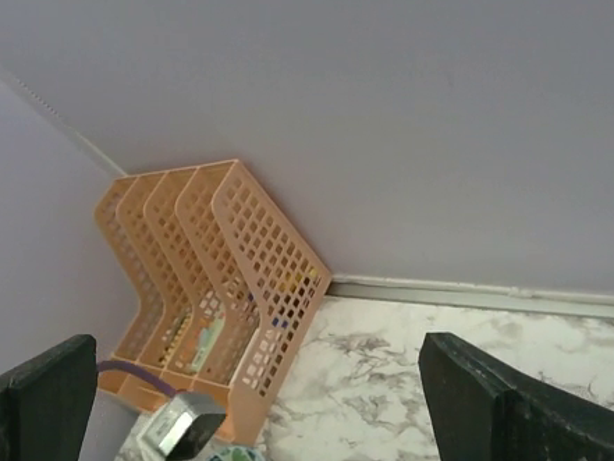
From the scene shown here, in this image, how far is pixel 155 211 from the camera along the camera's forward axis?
2.729 feet

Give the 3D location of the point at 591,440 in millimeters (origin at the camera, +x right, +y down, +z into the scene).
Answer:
(39, 29, 74)

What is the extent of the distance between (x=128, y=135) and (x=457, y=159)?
51.6cm

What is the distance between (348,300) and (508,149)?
38.8cm

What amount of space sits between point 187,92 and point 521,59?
0.404 meters

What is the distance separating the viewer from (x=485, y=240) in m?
0.685

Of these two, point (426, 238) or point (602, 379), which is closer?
point (602, 379)

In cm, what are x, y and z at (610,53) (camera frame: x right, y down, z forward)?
(23.3, -13.5, 43.8)

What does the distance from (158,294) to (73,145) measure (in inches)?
11.91

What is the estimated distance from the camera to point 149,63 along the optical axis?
690 millimetres

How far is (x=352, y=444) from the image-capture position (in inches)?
27.19

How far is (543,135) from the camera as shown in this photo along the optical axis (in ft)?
1.719

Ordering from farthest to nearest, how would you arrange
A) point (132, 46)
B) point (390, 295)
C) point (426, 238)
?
point (390, 295)
point (426, 238)
point (132, 46)

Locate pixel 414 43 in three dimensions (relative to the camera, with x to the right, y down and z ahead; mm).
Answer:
(95, -166, 507)

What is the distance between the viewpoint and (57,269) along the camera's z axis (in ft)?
2.921

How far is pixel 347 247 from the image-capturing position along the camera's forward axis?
0.840 metres

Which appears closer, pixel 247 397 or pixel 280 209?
pixel 247 397

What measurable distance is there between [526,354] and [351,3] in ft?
1.444

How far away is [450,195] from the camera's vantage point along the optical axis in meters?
0.646

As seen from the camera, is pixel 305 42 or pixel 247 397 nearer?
pixel 305 42

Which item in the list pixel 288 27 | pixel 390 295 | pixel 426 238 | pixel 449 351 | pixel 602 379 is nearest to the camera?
pixel 449 351

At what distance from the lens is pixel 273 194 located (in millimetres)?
810

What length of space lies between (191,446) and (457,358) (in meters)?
0.270
